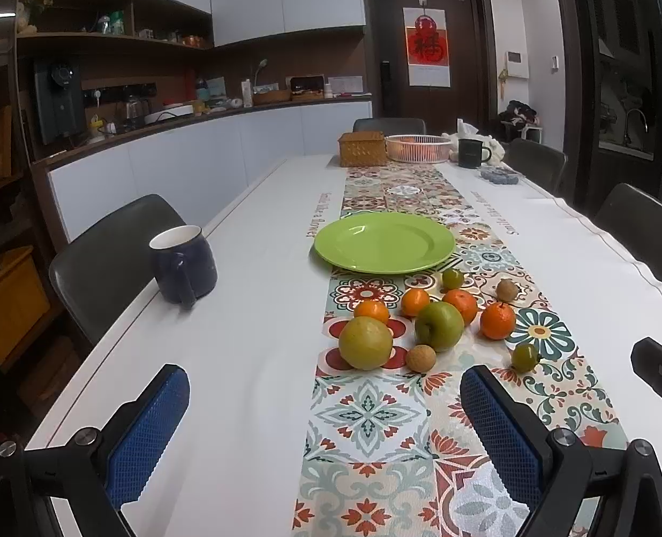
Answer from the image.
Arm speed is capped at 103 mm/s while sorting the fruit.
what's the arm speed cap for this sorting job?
103 mm/s
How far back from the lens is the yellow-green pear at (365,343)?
The distance between the camera and the yellow-green pear at (365,343) comes out to 11.1 inches.
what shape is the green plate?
oval
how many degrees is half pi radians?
90 degrees
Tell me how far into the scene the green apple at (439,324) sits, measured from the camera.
The distance from the camera to the green apple at (439,324) is 11.6 inches.
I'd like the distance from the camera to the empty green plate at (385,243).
Seen from the camera, the empty green plate at (385,243) lies at a depth of 20.9 inches.
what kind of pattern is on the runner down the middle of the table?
floral tile pattern
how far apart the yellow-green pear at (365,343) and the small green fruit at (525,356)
The actual distance between the yellow-green pear at (365,343) and the small green fruit at (525,356) is close to 6.2 inches.
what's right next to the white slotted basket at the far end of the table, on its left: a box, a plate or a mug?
box
